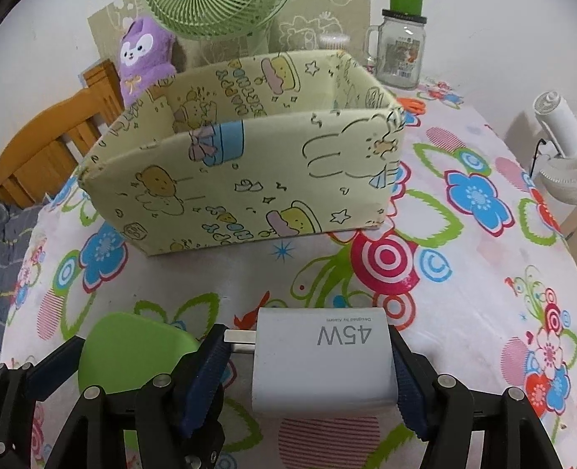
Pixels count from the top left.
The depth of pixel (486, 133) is 271 mm.
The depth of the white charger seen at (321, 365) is 87 mm.
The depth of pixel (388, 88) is 353 mm.
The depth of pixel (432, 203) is 197 mm.
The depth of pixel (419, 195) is 204 mm.
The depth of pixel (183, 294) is 173 mm.
